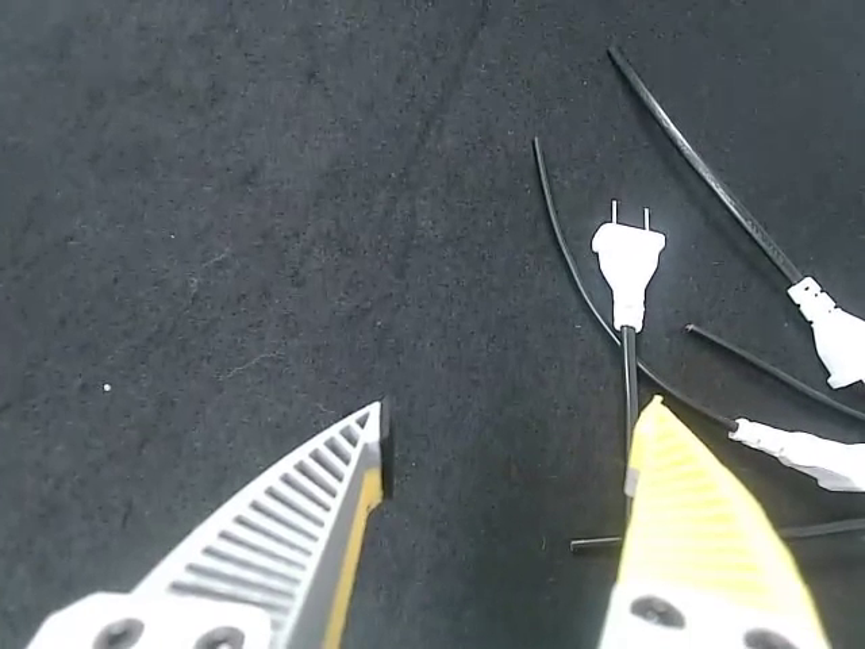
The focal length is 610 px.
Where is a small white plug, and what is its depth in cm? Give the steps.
Pixel: (839, 331)
Opposite edges: (814, 280), (858, 380)
Span in the image = sqrt((858 - 814)^2 + (380 - 280)^2) = 109 px
True span ≈ 3.8 cm
Distance from the camera = focal length * true span / span in the image = 610 * 3.8 / 109 = 21.3 cm
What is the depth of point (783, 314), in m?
0.229
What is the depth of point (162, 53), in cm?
24.0
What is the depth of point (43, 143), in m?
0.220
